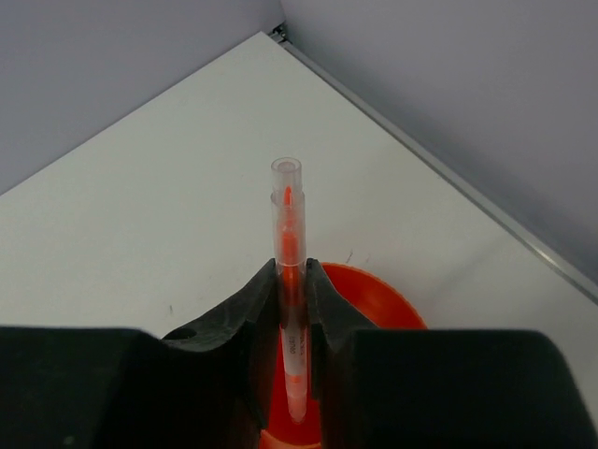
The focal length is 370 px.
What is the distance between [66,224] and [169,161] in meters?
0.140

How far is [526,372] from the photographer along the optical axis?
1.24 inches

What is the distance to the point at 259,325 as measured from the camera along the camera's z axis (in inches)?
3.44

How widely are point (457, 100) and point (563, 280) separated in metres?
0.180

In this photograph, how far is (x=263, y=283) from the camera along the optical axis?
0.373 ft

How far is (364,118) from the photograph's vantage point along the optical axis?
1.362 feet

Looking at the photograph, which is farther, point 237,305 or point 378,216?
point 378,216

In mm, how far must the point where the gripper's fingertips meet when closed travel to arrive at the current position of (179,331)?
76

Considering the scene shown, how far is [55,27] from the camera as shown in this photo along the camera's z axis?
1.268ft

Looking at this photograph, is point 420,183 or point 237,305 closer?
point 237,305

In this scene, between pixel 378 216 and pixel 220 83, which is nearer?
pixel 378 216

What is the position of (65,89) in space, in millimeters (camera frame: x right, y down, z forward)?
(-287, -157, 430)

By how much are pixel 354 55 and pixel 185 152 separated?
23.5cm

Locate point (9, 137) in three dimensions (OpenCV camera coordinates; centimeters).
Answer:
(-35.2, -10.0, 42.9)

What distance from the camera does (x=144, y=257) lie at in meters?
0.384

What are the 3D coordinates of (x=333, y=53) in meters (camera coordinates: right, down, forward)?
(0.034, -0.219, 0.476)

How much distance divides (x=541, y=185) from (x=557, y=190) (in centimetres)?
1.4

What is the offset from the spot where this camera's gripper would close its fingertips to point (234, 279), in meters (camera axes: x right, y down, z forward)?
(-0.064, 0.036, 0.203)

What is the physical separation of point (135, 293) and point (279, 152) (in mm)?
212

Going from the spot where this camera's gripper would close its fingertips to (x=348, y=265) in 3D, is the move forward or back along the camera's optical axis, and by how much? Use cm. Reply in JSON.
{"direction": "forward", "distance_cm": 18.7}

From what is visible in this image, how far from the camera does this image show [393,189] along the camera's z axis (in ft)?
1.196

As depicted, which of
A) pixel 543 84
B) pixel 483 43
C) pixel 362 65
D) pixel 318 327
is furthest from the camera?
pixel 362 65

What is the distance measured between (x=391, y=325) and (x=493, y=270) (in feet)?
0.427

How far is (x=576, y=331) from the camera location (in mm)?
274

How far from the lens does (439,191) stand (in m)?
0.353

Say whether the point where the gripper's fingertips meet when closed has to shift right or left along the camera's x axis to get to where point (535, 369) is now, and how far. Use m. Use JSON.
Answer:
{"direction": "right", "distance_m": 0.026}

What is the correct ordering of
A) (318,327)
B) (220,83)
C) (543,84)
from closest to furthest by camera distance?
1. (318,327)
2. (543,84)
3. (220,83)
